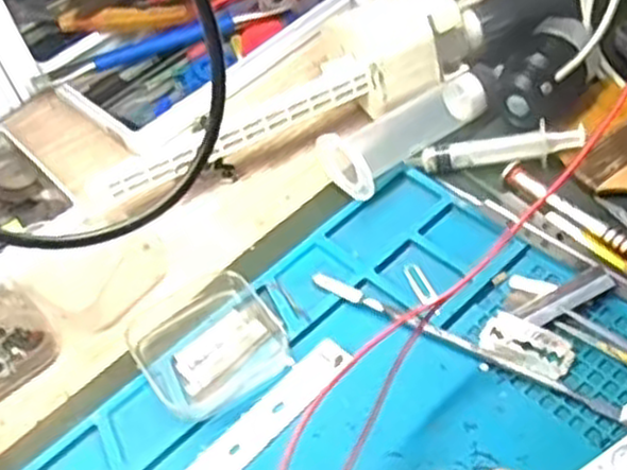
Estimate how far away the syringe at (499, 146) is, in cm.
43.3
